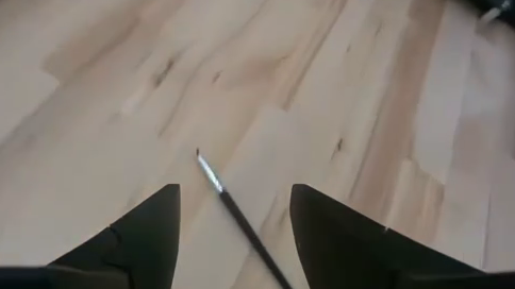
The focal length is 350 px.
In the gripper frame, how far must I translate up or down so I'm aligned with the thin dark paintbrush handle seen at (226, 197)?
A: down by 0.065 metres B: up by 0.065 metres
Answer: A
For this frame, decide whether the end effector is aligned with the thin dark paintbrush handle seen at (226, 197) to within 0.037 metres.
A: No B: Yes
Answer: A
